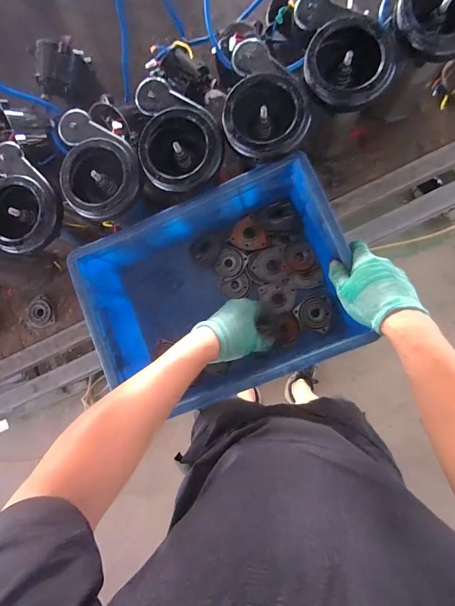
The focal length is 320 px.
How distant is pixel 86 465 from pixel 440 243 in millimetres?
1501

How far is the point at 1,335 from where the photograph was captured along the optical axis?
0.670m

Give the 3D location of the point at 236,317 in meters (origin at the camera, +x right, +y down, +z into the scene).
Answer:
(0.012, 0.021, 0.448)

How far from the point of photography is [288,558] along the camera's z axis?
0.724 ft

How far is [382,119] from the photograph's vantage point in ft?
1.942

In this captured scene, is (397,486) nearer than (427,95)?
Yes

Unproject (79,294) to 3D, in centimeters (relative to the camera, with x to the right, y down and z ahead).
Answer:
(-23.0, -1.3, 49.4)

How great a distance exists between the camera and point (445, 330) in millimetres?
1463

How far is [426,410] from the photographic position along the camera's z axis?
35.0 centimetres

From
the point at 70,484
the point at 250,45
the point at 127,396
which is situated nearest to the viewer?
the point at 70,484

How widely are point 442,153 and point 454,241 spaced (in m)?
0.916

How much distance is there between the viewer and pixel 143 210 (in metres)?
0.552

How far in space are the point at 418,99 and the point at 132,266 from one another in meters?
0.616

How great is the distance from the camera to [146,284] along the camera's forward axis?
645 millimetres

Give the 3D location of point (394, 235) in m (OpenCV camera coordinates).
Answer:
(0.706, -0.285, 1.339)

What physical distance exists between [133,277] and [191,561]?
0.498 m

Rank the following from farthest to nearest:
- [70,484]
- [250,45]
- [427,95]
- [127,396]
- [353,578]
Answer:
[427,95] → [250,45] → [127,396] → [70,484] → [353,578]

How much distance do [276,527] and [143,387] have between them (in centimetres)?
20.5

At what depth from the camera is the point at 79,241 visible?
0.671m

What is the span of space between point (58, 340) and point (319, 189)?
23.10 inches

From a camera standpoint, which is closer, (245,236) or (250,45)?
(250,45)

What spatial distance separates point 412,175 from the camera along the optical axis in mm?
594

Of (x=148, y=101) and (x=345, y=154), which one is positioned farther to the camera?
(x=345, y=154)
